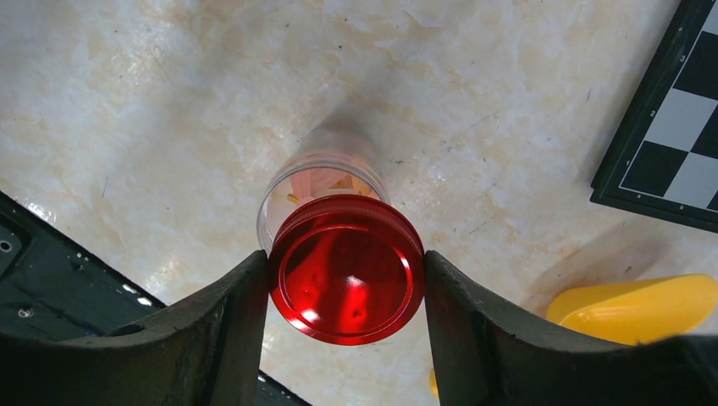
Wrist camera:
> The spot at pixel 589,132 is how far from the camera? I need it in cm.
It's about 27.0 cm away.
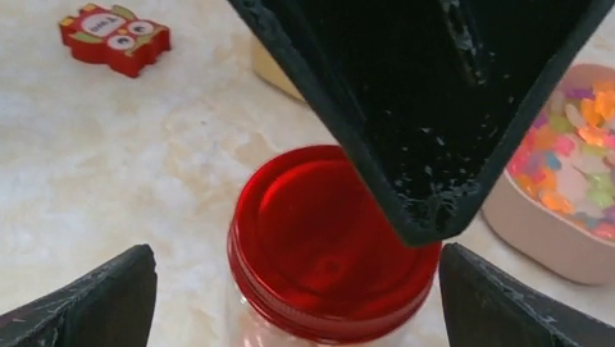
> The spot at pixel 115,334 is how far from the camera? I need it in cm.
It's about 11.7 cm away.
